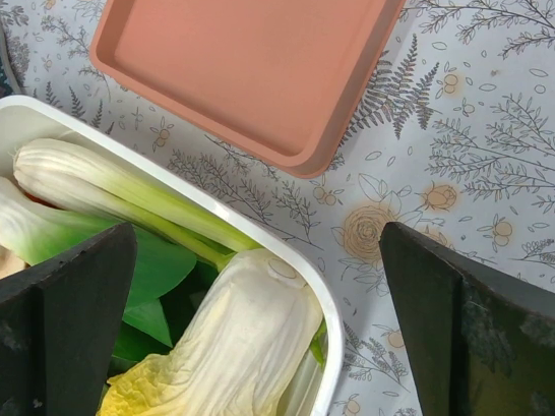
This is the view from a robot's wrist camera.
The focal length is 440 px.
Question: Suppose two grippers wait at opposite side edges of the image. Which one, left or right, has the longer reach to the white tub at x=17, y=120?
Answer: right

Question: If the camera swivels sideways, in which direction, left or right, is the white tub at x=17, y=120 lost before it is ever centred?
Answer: right

